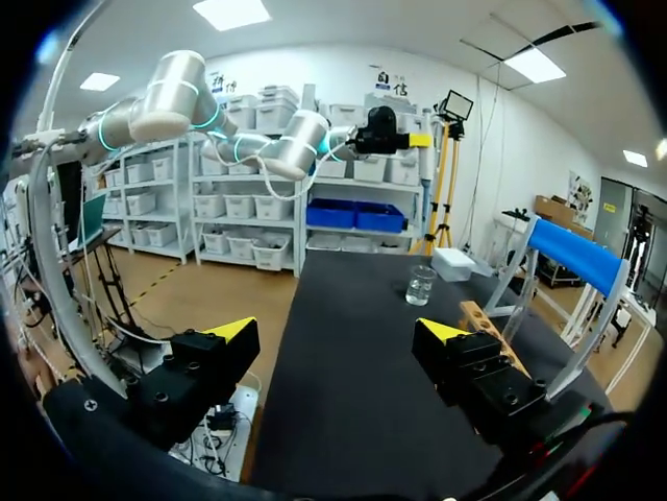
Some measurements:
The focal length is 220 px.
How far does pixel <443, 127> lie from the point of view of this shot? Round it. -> 151 centimetres.
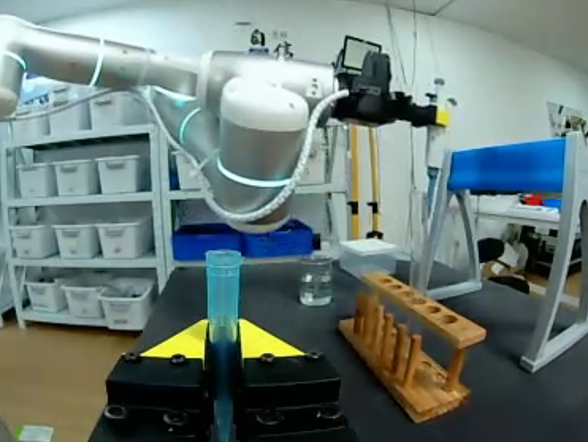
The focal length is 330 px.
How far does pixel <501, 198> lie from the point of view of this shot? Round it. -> 208 centimetres.
